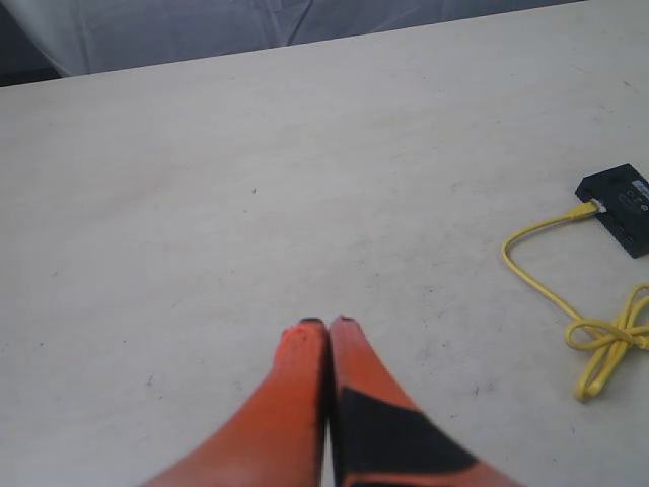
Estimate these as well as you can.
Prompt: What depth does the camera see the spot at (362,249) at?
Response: 0.450m.

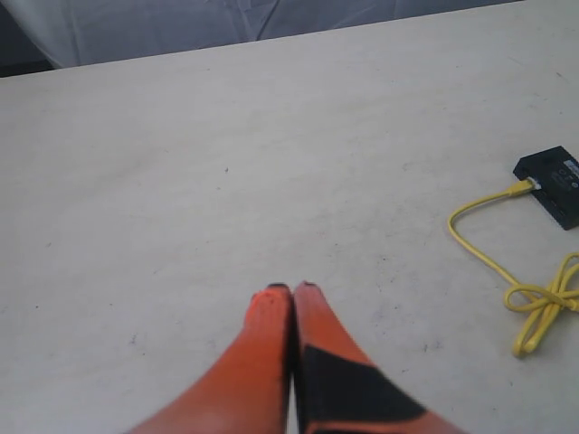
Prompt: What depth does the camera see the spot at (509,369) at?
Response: 0.363m.

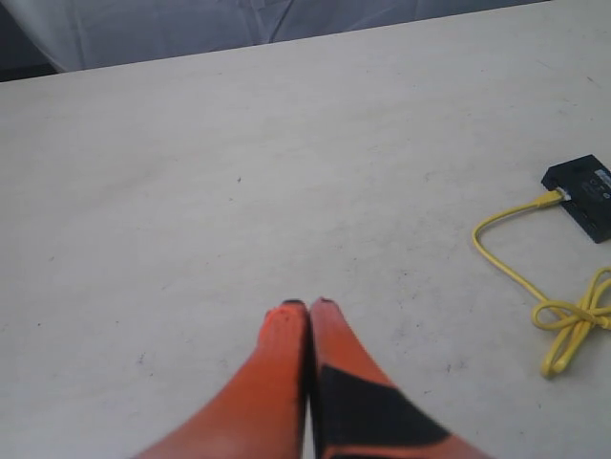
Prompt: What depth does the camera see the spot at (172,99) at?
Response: 0.571m.

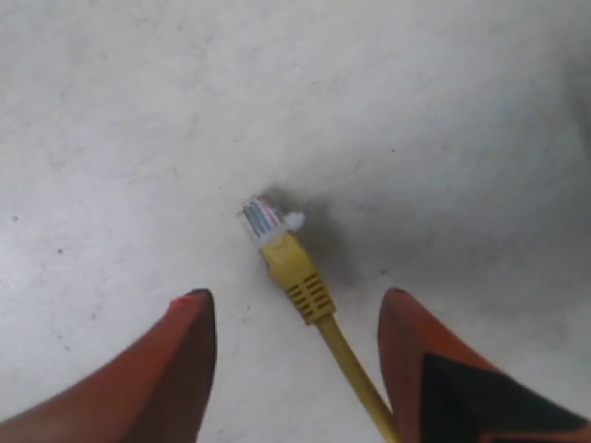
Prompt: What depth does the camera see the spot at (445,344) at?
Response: 0.088m.

